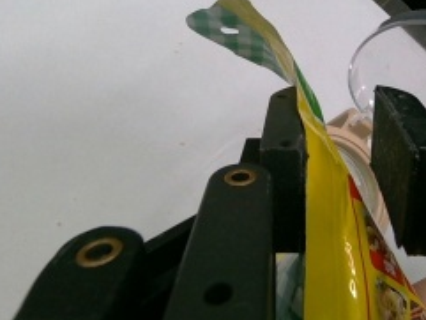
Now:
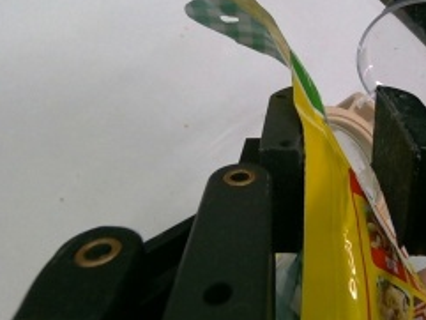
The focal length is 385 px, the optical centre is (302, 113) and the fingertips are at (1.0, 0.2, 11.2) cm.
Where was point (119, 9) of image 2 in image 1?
[116, 22]
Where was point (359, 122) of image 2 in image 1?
[353, 140]
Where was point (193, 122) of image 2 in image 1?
[189, 140]
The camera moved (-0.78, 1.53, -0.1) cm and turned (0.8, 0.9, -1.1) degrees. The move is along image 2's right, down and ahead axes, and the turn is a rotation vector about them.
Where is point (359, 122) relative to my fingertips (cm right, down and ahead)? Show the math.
Same point in image 1: (353, 140)
Lens distortion: small
Corrected for the turn = (353, 140) rotated by (-0.8, -0.9, 1.1) degrees = (346, 146)
Parallax in y = 146 - 122 = 24 px
Pixels from centre = 146 - 113 = 33 px
Depth = (focal length * move down - pixels from centre * move ahead) / parallax = (385 * 1.53 - 33 * (-0.1)) / 24 = (589.05 - (-3.3)) / 24 = 592.35 / 24 = 24.7 cm
Right of the camera = (x - centre x) * depth / focal length = (359 - 302) * 24.7 / 385 = 3.7 cm
Down from the camera = (y - centre y) * depth / focal length = (122 - 113) * 24.7 / 385 = 0.6 cm
Offset = (right, down, depth) - fingertips = (3.7, 0.6, 24.7) - (1.0, 0.2, 11.2) = (2.7, 0.4, 13.5) cm
Between the fingers? no
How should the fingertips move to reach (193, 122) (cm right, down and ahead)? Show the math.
Same point in image 1: (189, 140)
Lens distortion: small
Corrected for the turn = (189, 140) rotated by (-0.8, -0.9, 1.1) degrees = (182, 143)
Parallax in y = 143 - 122 = 21 px
Pixels from centre = 143 - 113 = 30 px
Depth = (focal length * move down - pixels from centre * move ahead) / parallax = (385 * 1.53 - 30 * (-0.1)) / 21 = (589.05 - (-3)) / 21 = 592.05 / 21 = 28.2 cm
Right of the camera = (x - centre x) * depth / focal length = (193 - 302) * 28.2 / 385 = -8.0 cm
Down from the camera = (y - centre y) * depth / focal length = (122 - 113) * 28.2 / 385 = 0.7 cm
Offset = (right, down, depth) - fingertips = (-8.0, 0.7, 28.2) - (1.0, 0.2, 11.2) = (-9.0, 0.5, 17.0) cm
Between the fingers? no
